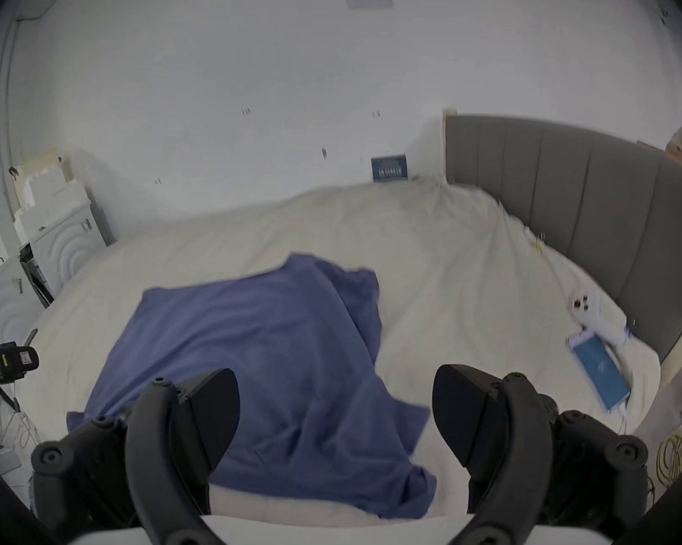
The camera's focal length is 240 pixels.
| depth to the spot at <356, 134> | 39.8 in. |
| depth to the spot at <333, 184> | 45.0 in. |
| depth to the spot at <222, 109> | 35.2 in. |
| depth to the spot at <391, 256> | 20.7 in. |
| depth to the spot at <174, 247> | 31.4 in. |
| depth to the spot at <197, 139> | 37.8 in. |
